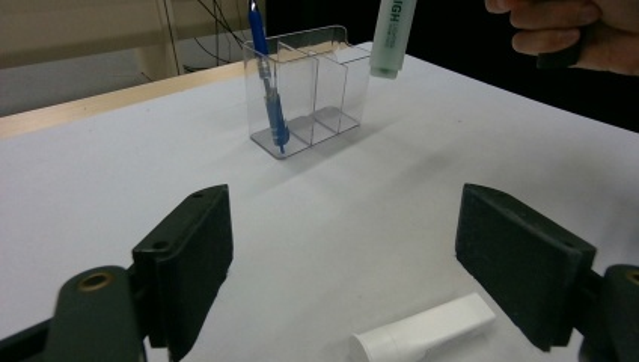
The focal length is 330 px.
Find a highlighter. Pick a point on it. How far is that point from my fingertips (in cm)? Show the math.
Where the fingertips would meet: at (347, 202), depth ~ 11.4 cm
Highlighter: at (391, 38), depth ~ 23.4 cm
Ahead = object depth - fingertip depth = 23.4 - 11.4 = 12.0 cm
Right of the fingertips ~ 4.2 cm
Down from the fingertips ~ -11.0 cm
Distance = sqrt(ahead**2 + right**2 + down**2) = sqrt(12.0**2 + 4.2**2 + (-11.0)**2) = 16.8 cm
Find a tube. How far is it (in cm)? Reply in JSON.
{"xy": [422, 335], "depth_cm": 18.2}
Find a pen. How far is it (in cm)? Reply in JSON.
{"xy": [269, 82], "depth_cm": 29.2}
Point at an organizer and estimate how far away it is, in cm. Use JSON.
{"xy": [324, 82], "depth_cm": 31.4}
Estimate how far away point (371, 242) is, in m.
0.262
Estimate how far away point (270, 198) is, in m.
0.292
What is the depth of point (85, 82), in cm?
192.8
